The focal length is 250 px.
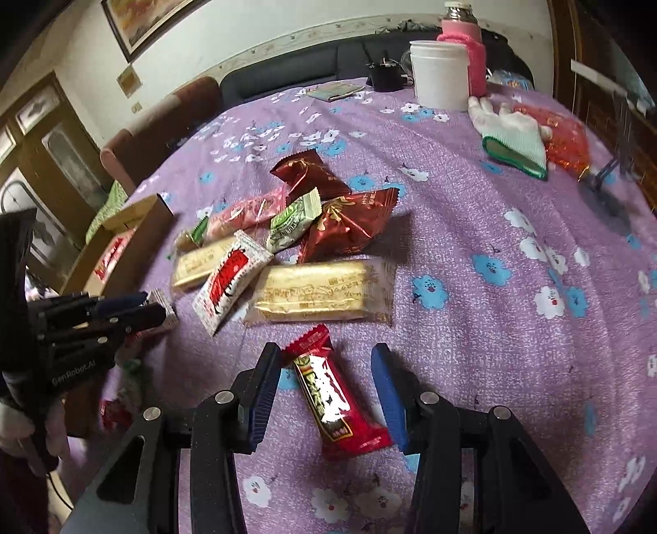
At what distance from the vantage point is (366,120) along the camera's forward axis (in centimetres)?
27.5

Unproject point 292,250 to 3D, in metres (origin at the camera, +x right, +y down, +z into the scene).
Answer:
(-0.024, -0.025, 0.185)

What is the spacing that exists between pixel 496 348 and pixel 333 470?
10.3cm

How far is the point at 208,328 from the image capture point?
6.49 inches

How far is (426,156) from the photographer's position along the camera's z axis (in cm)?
19.8

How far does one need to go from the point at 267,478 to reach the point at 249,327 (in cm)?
9.5

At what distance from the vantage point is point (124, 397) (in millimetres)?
138

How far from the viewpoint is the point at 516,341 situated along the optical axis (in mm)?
104

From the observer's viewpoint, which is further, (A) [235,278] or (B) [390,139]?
(B) [390,139]

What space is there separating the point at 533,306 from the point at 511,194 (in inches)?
4.09

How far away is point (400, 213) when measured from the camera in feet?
0.566

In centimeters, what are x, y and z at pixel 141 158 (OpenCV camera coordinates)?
(-100.1, -68.2, 97.6)

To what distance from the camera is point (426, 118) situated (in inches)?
9.89

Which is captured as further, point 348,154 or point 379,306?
point 348,154

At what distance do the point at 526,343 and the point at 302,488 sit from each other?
139 millimetres

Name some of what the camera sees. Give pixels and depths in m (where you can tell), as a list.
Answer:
- pink bottle (478, 67)
- white glove (513, 132): 0.171 m
- red snack bar (333, 394): 0.111 m

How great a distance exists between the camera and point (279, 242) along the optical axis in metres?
0.184
